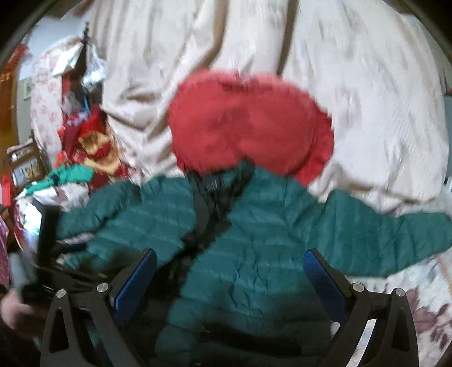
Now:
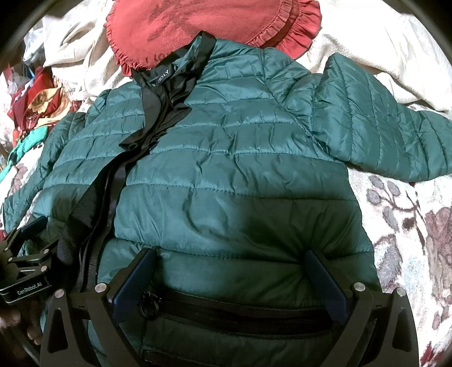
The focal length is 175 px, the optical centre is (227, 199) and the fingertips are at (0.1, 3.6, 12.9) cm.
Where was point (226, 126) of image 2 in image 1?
[254, 245]
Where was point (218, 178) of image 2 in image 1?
[247, 280]
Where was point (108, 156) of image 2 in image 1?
[169, 242]
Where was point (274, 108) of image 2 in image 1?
[285, 235]
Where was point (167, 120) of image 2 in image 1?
[215, 229]
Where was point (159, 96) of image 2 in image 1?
[208, 205]
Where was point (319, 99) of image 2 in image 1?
[315, 230]
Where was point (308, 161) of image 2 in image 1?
[298, 275]
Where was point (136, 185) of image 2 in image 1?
[199, 272]
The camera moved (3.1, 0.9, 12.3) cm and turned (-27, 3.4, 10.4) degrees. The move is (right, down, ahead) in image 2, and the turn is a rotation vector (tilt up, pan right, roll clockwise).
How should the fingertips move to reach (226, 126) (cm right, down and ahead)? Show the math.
In image 1: (254, 245)
Lens distortion: too large to triangulate
Depth by eye ≈ 18.6 cm
Right of the camera ≈ -0.1 cm
Down from the camera ≈ -8.2 cm
From the fingertips = (right, down, depth) - fingertips = (-0.1, -8.2, 18.6) - (0.1, 3.6, 12.9) = (-0.2, -11.8, 5.7) cm
Would closing now pinch that exact spot? no
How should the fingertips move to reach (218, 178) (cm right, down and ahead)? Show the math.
In image 1: (247, 280)
Lens distortion: too large to triangulate
Depth by eye ≈ 13.1 cm
Right of the camera = (x - centre x) × depth / focal length = (218 - 227) × 13.1 / 175 = -0.7 cm
Down from the camera = (y - centre y) × depth / focal length = (178 - 199) × 13.1 / 175 = -1.6 cm
From the fingertips = (right, down, depth) - fingertips = (-0.7, -1.6, 13.1) - (0.1, 3.6, 12.9) = (-0.8, -5.2, 0.2) cm
Would closing now pinch that exact spot? no
